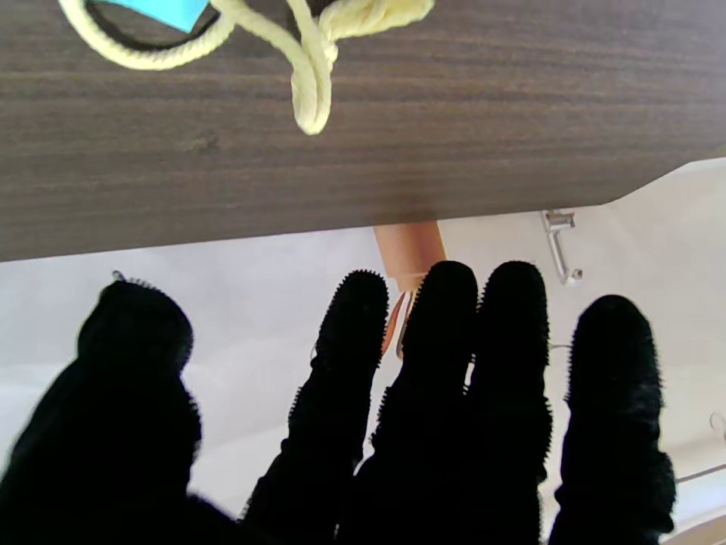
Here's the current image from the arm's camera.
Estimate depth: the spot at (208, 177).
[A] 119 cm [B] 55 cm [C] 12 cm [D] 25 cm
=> D
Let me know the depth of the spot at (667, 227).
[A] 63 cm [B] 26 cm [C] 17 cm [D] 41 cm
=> D
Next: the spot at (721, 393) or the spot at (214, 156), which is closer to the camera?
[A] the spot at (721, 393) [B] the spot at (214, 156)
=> B
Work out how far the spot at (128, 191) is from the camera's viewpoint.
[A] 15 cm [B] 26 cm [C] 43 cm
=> B
